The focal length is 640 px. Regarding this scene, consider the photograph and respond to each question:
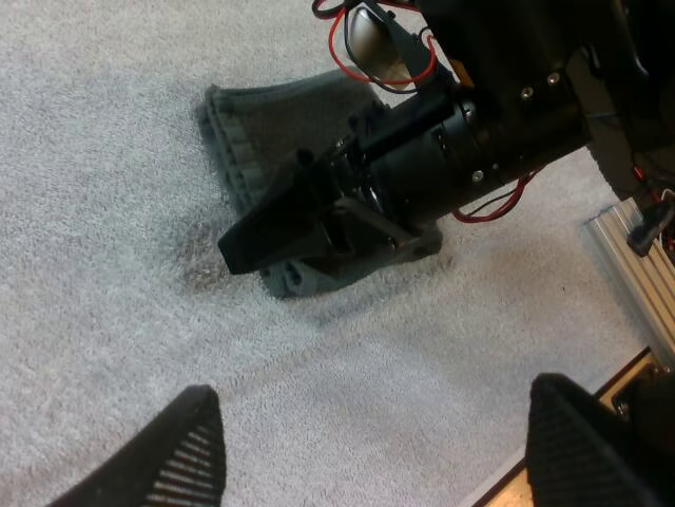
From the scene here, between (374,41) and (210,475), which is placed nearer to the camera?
(210,475)

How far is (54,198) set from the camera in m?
0.355

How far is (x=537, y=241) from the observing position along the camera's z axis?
1.835ft

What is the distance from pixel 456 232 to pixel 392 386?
14.7 cm

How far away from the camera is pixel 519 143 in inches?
11.04

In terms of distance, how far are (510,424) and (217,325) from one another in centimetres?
22.8

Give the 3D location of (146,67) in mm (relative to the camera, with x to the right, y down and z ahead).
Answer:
(-132, -128, 418)

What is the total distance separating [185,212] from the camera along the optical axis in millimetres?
392

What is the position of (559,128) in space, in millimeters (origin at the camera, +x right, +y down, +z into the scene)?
(88, -58, 273)

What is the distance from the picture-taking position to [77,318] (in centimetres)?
33.7

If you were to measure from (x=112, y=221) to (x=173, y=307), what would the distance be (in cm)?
6.0

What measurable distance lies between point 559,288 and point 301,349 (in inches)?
10.26

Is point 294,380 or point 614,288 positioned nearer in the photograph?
point 294,380

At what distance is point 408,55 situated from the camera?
0.306 meters

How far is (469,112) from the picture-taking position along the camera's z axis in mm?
281

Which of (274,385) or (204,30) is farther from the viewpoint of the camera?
(204,30)

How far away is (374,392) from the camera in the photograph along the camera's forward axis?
1.363 ft
